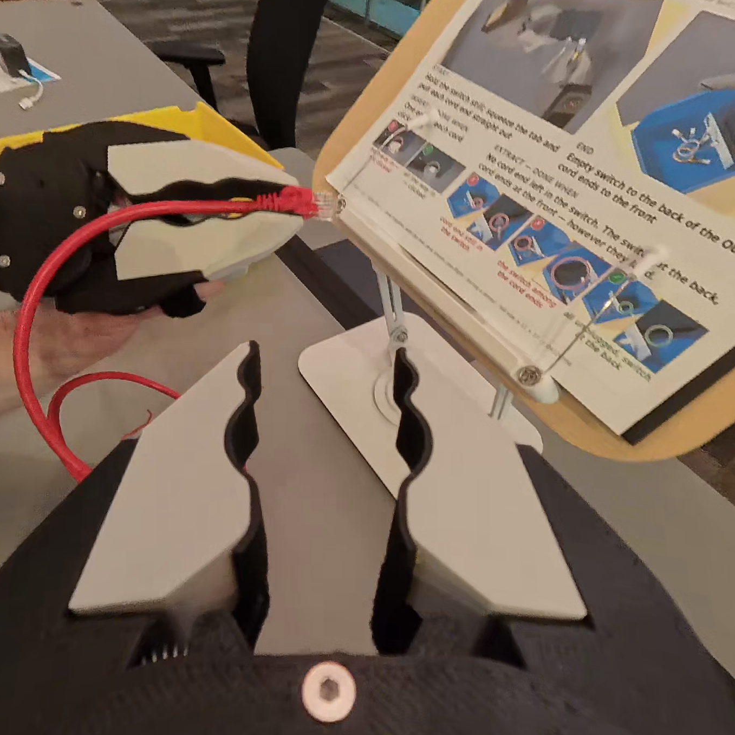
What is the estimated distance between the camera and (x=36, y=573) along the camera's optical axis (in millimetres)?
60

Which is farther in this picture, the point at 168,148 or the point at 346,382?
the point at 346,382

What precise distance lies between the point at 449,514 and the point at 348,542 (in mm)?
298

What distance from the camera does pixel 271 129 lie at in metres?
1.184

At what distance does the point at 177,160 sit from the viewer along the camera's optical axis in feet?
0.683

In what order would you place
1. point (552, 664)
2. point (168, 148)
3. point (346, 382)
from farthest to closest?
point (346, 382) → point (168, 148) → point (552, 664)

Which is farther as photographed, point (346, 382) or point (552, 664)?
point (346, 382)

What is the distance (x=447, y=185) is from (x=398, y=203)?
3.6 cm

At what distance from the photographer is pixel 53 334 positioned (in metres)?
0.234

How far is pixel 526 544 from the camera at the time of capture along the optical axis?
2.86 inches

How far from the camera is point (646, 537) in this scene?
0.395 m

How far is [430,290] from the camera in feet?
0.946

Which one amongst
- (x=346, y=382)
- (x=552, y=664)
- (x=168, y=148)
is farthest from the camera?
(x=346, y=382)

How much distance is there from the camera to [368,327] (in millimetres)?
508

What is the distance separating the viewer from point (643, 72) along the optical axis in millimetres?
274

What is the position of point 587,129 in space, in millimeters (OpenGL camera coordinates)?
(129, 141, -282)

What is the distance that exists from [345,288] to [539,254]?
0.305 meters

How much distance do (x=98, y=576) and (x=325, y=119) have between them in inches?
115.86

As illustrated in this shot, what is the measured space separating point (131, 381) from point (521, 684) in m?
0.445

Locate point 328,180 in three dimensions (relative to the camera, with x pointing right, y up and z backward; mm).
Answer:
(-34, 151, -363)

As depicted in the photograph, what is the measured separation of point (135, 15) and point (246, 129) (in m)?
3.152

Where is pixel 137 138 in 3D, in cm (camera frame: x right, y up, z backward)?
(-11.2, 11.0, -20.8)
